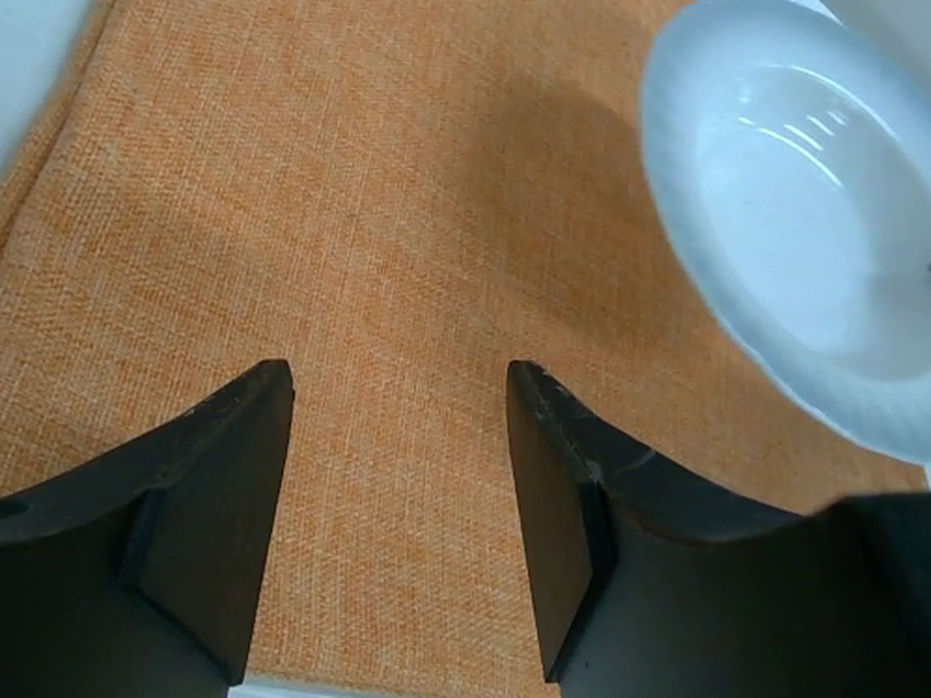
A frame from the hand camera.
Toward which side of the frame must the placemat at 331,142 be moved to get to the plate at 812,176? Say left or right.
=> right
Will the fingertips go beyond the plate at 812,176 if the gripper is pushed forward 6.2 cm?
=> no
